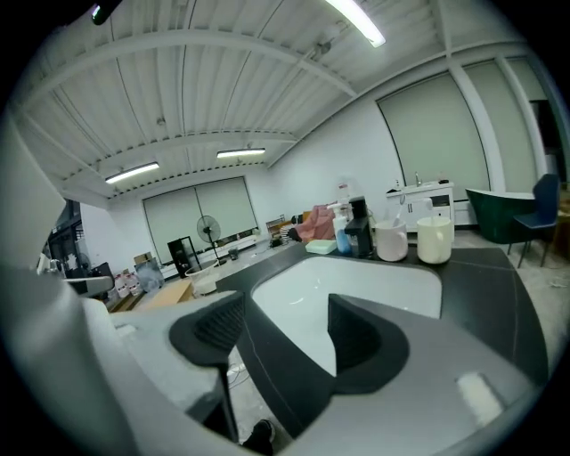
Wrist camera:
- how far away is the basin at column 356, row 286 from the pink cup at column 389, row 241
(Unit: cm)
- 14.2cm.
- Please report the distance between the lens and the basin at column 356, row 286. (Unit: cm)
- 27.9cm.
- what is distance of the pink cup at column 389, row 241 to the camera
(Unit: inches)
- 11.5in.
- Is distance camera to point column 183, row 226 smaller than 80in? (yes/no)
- No.
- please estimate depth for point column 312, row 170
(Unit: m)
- 3.525m.
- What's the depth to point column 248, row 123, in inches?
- 90.7in.
